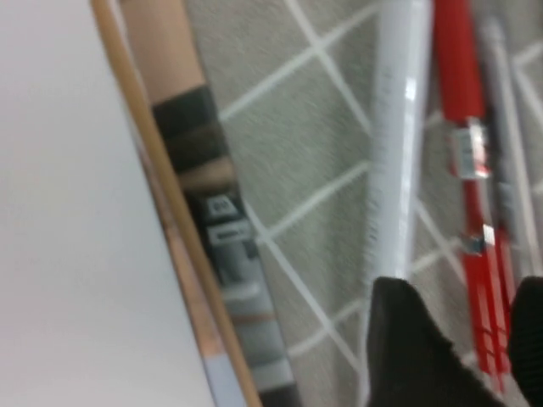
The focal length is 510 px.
> Please report the distance between the lens and the red pen at pixel (x=461, y=128). I need it in centimetres. Reply in plain English.
It's about 16 centimeters away.
> Pick the nearer of point (x=115, y=145) and point (x=289, y=347). Reply in plain English.
Point (x=115, y=145) is closest.
> In the actual world, point (x=199, y=146) is how far from the red pen at pixel (x=461, y=128) in centimetres? Reply in plain English.
Looks like 8 centimeters.
> Estimate depth: point (x=235, y=377). I need it in centimetres. Reply in plain English.
Its depth is about 16 centimeters.
> What's the camera's distance to point (x=476, y=284) in centimetres? Reply in plain English.
The camera is 17 centimeters from point (x=476, y=284).
> Tell me the distance between point (x=37, y=287) and point (x=289, y=347). I need it in centimetres. Reply in plain English.
It's about 8 centimeters.
> distance camera point (x=37, y=287)
I need it in centimetres. Reply in plain English.
I'd estimate 16 centimeters.
> Check: point (x=199, y=146) nearer than 10 centimeters to camera?
No.
